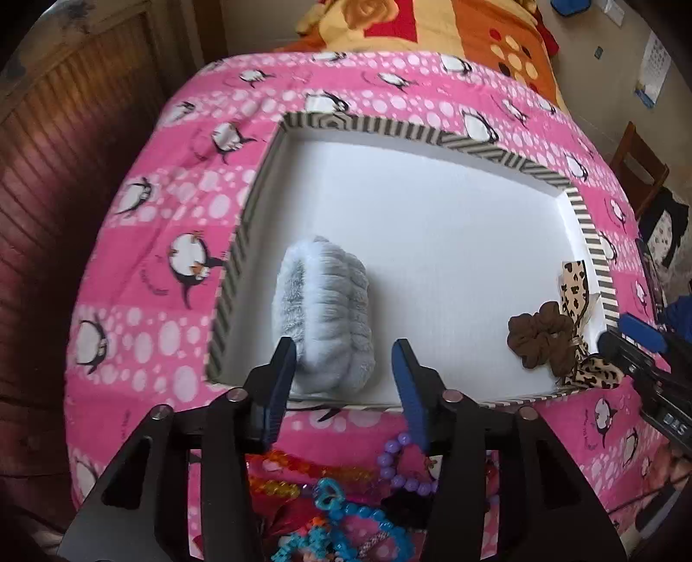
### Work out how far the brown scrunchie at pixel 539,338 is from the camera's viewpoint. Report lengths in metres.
roughly 0.155 m

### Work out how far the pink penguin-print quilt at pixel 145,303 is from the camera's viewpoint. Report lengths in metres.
roughly 0.160 m

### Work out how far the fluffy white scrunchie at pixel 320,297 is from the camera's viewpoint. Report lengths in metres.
roughly 0.128 m

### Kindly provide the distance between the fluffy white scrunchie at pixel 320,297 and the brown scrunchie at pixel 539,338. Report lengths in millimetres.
roughly 162 mm

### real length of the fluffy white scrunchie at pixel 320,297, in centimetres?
roughly 7.8 cm

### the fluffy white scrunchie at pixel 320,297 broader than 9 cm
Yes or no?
no

